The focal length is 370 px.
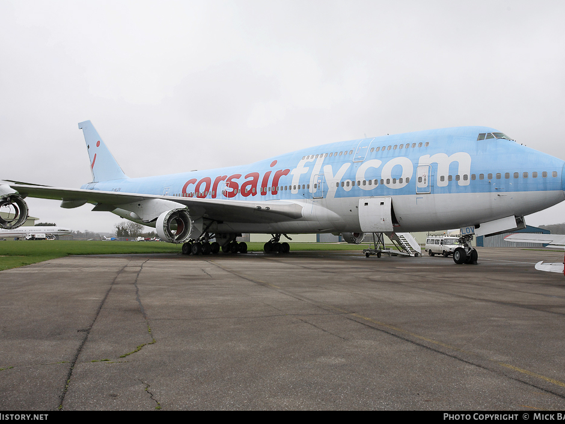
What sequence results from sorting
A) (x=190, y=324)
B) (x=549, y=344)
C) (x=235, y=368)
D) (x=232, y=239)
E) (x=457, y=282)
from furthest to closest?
1. (x=232, y=239)
2. (x=457, y=282)
3. (x=190, y=324)
4. (x=549, y=344)
5. (x=235, y=368)

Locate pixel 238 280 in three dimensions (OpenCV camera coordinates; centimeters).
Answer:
(-111, 172, 935)

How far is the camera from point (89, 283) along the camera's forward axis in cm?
842

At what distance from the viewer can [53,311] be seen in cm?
550

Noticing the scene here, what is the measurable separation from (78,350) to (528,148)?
16.0m

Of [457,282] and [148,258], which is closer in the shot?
[457,282]

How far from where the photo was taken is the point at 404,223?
54.4 ft

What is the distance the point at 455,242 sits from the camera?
27.5m

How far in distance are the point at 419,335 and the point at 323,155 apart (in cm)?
1559

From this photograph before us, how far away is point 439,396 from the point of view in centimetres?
267

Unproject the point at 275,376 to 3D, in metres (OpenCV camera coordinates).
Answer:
(-0.06, 1.35, 3.05)

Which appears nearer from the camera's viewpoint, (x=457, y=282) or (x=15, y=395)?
(x=15, y=395)

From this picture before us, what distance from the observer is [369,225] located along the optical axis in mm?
16762

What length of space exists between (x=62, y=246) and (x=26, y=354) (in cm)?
3126

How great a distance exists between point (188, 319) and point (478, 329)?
377 cm

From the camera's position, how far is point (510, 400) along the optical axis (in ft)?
8.53

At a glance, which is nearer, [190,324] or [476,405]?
[476,405]

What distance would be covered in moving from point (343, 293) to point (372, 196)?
32.6 feet

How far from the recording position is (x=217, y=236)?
80.6ft

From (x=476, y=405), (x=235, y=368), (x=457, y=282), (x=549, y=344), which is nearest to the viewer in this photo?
(x=476, y=405)

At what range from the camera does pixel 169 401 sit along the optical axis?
2.57 m

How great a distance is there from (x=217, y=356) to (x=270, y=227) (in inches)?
683

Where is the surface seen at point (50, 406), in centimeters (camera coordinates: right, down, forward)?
(-154, 129, 247)
